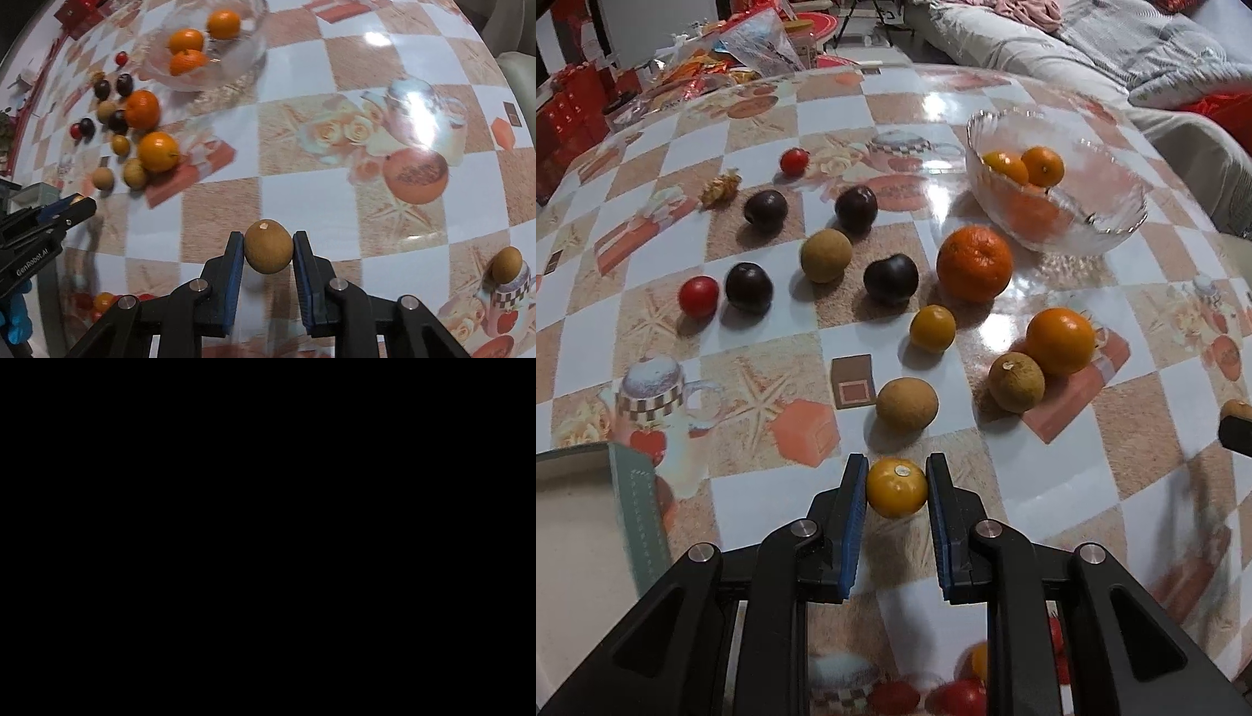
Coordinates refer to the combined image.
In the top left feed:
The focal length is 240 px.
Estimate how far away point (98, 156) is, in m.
0.24
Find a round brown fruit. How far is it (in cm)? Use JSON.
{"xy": [268, 246], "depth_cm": 10.1}
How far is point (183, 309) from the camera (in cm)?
6.0
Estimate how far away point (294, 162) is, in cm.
17.3
